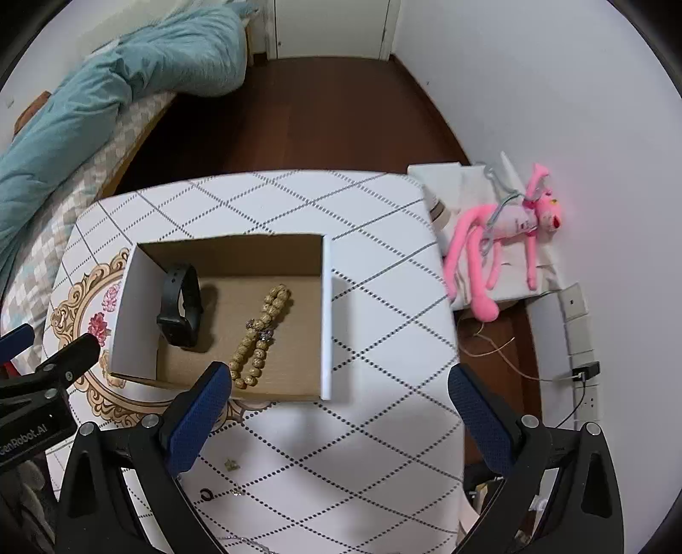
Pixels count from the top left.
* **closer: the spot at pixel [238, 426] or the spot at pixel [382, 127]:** spot at pixel [238, 426]
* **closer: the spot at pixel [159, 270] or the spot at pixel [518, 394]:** spot at pixel [159, 270]
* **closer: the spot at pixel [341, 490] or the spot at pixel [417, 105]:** spot at pixel [341, 490]
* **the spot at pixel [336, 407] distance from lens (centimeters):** 22
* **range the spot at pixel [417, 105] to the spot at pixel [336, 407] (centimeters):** 154
